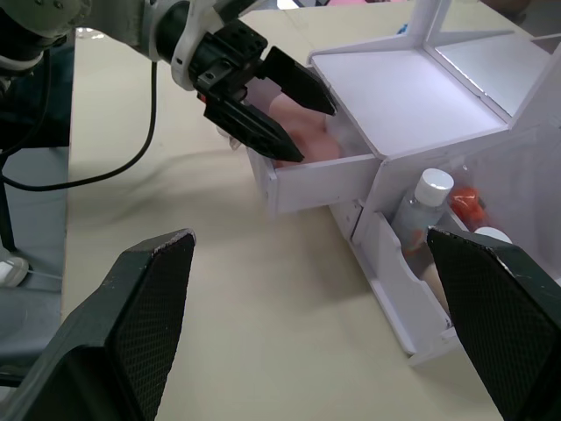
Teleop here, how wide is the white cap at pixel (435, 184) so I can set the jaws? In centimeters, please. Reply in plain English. A gripper closing on the white cap at pixel (435, 184) needs an opening of about 2.2 centimeters.
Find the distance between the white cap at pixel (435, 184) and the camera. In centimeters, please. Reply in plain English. Measured from the camera, the white cap at pixel (435, 184) is 24.8 centimeters away.
